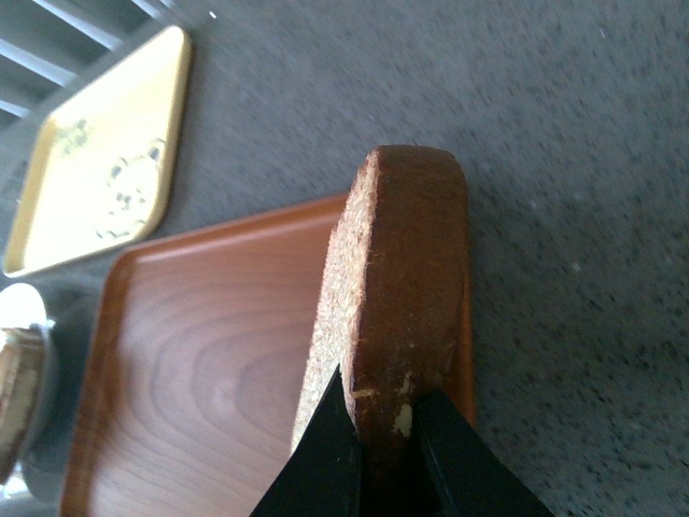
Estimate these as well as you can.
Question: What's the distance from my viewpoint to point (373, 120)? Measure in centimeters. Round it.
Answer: 25 centimeters

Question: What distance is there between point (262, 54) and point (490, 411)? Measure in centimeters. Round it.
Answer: 31 centimeters

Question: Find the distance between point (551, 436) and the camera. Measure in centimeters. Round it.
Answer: 16 centimeters

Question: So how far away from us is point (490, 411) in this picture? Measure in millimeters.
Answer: 172 millimeters

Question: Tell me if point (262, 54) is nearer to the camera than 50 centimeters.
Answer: yes

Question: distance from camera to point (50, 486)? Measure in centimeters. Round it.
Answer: 34 centimeters

